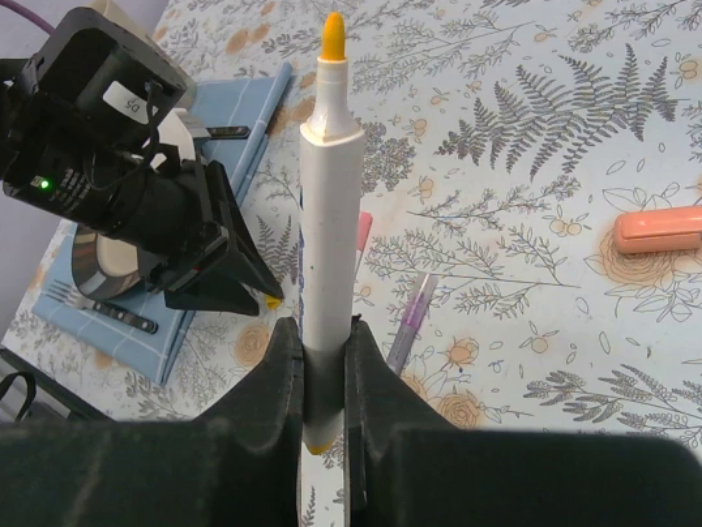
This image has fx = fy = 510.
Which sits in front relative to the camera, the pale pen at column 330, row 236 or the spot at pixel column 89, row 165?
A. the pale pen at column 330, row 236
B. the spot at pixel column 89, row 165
A
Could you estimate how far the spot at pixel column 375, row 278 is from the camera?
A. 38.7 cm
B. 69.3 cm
A
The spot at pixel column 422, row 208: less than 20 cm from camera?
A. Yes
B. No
B
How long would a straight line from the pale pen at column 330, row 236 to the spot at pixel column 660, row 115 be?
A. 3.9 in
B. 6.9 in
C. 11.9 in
C
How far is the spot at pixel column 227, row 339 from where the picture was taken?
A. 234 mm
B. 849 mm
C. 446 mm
C
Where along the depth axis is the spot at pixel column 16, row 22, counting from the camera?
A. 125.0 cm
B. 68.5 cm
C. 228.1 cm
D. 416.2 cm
B
